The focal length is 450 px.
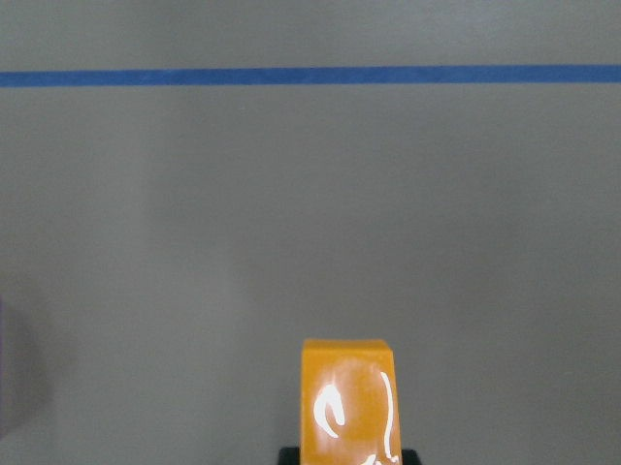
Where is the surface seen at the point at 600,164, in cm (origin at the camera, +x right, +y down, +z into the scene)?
(16.1, -3.7, 24.9)

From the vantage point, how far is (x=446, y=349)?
25.8cm

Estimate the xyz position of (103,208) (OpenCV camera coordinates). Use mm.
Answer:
(-131, -14, 282)

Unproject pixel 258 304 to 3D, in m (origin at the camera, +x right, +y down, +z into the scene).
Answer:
(-0.032, 0.044, 0.270)

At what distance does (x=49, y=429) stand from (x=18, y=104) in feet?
0.688

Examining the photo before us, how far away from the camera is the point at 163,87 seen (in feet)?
0.914

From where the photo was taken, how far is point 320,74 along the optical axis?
26.7cm

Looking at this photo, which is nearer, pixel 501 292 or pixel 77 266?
pixel 501 292

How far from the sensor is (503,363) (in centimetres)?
25.5

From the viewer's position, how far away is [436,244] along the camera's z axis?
0.852 ft

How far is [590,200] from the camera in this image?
250 mm

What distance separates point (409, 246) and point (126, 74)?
0.672 feet

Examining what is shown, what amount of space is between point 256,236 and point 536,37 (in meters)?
0.197

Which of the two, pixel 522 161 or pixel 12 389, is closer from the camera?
pixel 522 161

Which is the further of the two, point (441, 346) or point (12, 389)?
point (12, 389)

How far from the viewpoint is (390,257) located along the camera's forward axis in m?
0.262

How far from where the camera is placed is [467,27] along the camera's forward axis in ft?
0.847

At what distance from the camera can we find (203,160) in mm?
275

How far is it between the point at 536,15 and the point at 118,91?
0.252 metres

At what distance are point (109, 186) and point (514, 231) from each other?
24.5 cm

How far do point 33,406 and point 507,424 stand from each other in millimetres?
290
